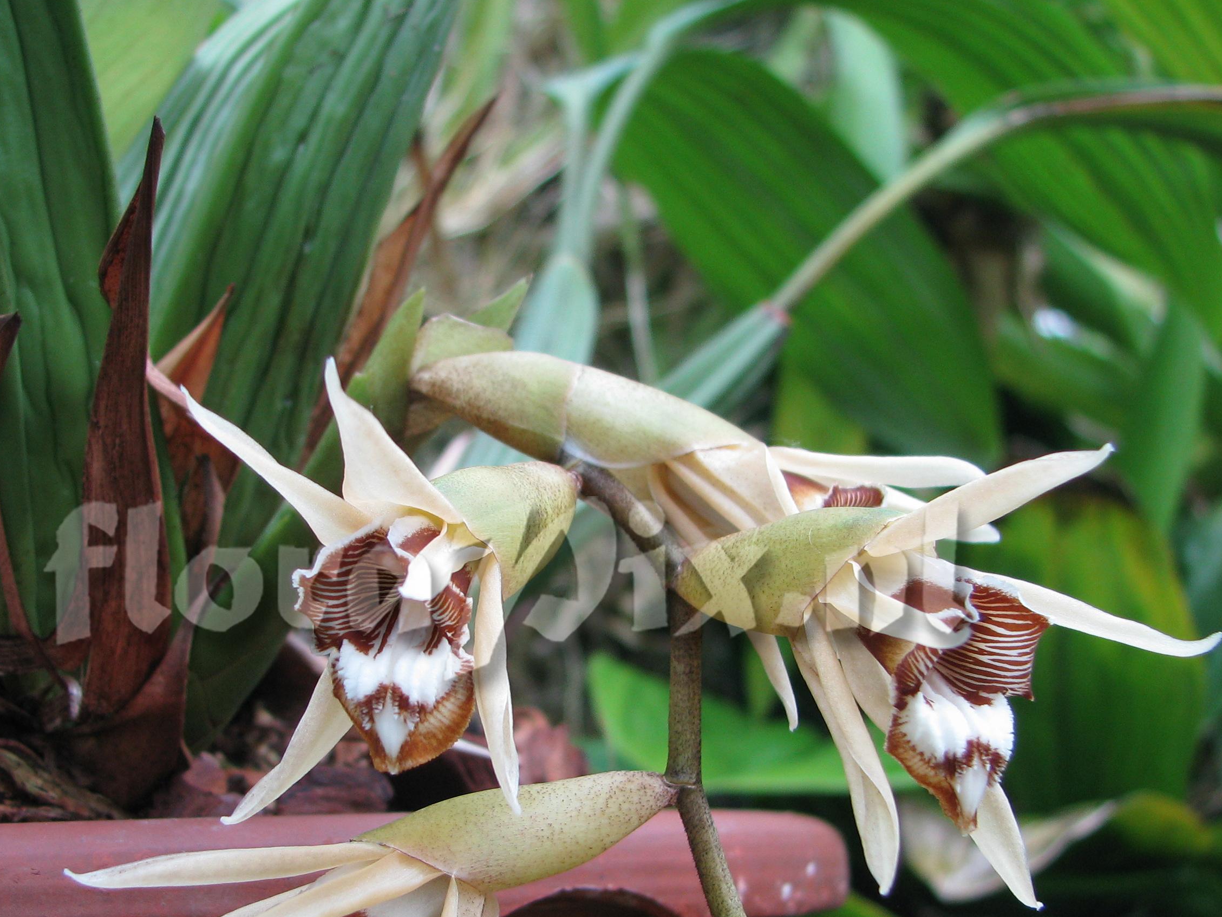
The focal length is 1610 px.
* **farthest of the point at (286, 333) and the point at (597, 436):** point at (286, 333)
* **the dried leaf sheath at (126, 476) camera distance (cm):** 20.6
* **direct distance the point at (11, 459)–the dried leaf sheath at (126, 476) (cm):** 2.1
* **deeper of the point at (11, 459) and the point at (895, 602):** point at (11, 459)
